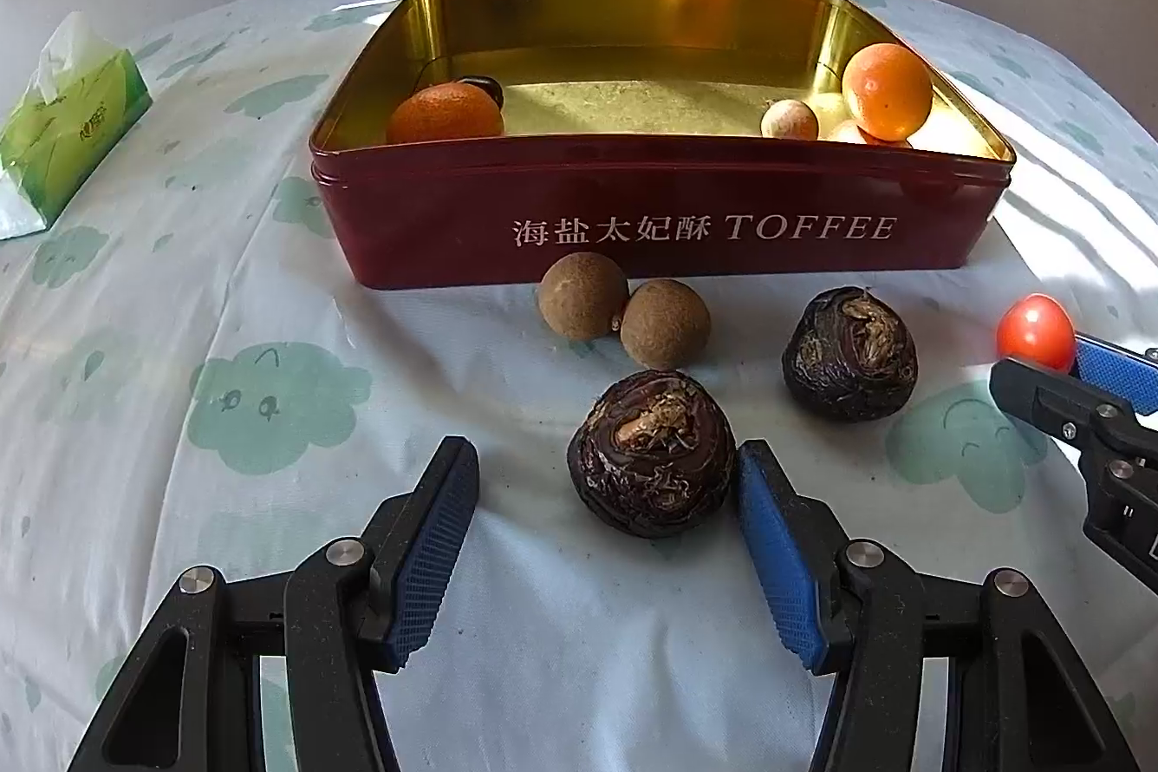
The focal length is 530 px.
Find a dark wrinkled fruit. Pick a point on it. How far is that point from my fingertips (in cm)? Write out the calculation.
Where the fingertips would meet: at (602, 447), depth ≈ 13.1 cm
Dark wrinkled fruit: at (650, 459), depth ≈ 10.6 cm
Ahead = object depth - fingertip depth = 10.6 - 13.1 = -2.5 cm
Right of the fingertips ≈ 1.0 cm
Down from the fingertips ≈ -0.4 cm
Distance = sqrt(ahead^2 + right^2 + down^2) = sqrt((-2.5)^2 + 1.0^2 + (-0.4)^2) = 2.7 cm
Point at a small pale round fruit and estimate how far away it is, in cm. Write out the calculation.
Location: (582, 295)
Opposite edges: (564, 336), (599, 254)
Apparent size = sqrt((599 - 564)^2 + (336 - 254)^2) = 89 px
Real size ≈ 2.3 cm
Depth = focal length * real size / apparent size = 530 * 2.3 / 89 = 13.7 cm
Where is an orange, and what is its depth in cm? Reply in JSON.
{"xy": [452, 111], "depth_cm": 16.7}
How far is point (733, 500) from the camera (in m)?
0.120
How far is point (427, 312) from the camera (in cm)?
15.5
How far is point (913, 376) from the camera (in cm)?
12.4
